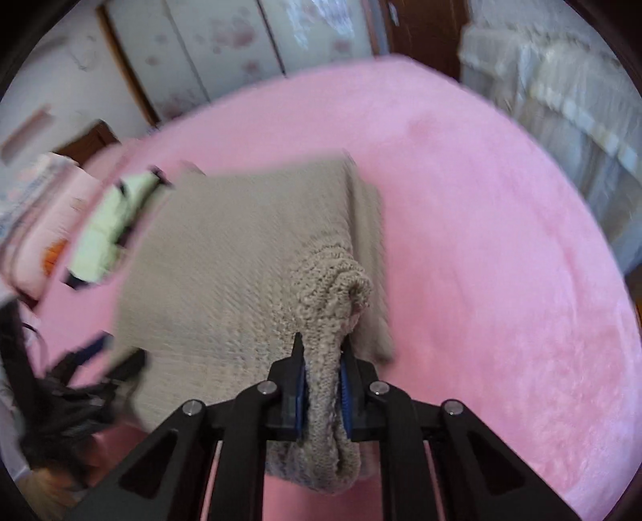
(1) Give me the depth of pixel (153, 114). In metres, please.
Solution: ~1.587 m
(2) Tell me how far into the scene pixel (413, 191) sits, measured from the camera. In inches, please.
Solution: ~9.8 in
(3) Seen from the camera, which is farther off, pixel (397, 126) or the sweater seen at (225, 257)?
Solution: pixel (397, 126)
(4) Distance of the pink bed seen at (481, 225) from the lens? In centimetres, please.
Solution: ~20.3 cm
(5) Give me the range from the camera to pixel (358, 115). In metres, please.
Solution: ~0.416 m
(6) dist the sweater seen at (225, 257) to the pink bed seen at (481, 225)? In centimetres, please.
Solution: ~23.3 cm
